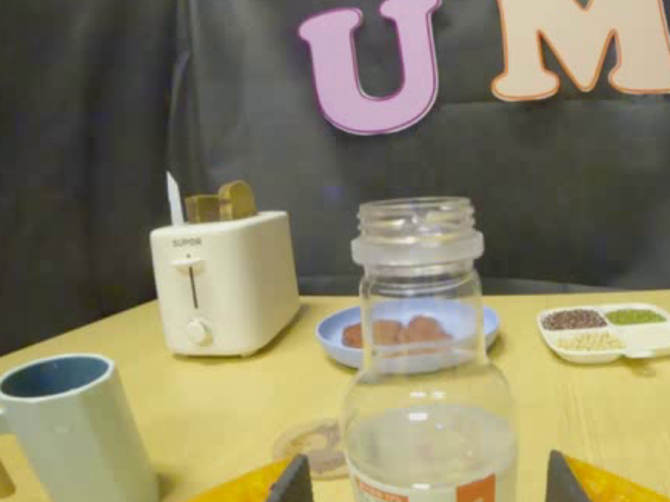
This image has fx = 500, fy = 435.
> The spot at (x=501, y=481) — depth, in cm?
13.6 cm
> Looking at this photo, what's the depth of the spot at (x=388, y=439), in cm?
13.7 cm
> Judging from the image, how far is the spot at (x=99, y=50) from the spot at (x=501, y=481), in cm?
118.5 cm
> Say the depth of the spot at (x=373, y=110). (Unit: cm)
94.1 cm
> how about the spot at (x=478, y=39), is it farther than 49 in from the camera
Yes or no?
no
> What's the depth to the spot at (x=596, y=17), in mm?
710 mm
